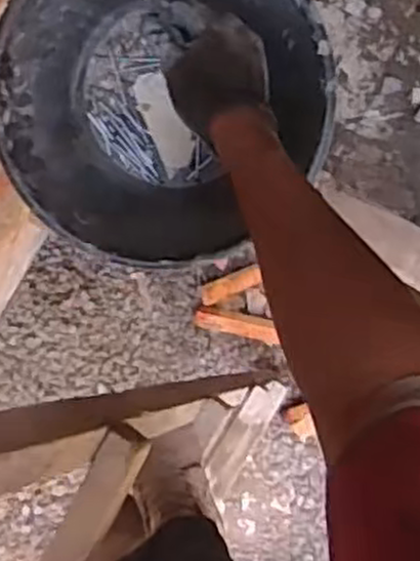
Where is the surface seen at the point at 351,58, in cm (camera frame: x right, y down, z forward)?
(41.3, -64.4, 225.0)

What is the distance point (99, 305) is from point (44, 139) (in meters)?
1.466

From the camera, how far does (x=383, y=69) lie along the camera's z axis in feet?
7.380

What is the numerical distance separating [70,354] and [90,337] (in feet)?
0.239

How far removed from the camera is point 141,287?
2.246 meters

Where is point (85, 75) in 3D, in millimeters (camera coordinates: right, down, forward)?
(-130, -214, 804)

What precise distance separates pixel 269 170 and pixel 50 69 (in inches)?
11.27

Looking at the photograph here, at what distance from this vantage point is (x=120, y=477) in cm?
75.9

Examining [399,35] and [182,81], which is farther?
[399,35]

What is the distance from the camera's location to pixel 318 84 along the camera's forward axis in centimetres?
63.6

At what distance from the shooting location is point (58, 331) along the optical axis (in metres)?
2.093

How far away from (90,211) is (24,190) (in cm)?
14.7

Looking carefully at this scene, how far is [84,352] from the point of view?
212.4 cm

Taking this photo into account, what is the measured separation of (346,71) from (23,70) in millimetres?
1727

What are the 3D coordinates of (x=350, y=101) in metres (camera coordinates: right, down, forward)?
(0.415, -0.528, 2.283)

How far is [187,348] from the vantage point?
2309mm

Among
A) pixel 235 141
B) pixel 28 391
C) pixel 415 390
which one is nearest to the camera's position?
pixel 415 390

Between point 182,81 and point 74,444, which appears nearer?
point 182,81

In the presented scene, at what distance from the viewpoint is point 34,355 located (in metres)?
2.055

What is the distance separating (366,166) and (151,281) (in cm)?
72.4

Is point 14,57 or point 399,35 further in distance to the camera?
point 399,35

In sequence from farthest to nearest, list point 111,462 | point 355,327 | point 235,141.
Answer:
point 111,462 > point 235,141 > point 355,327

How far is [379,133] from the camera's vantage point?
230.5 cm
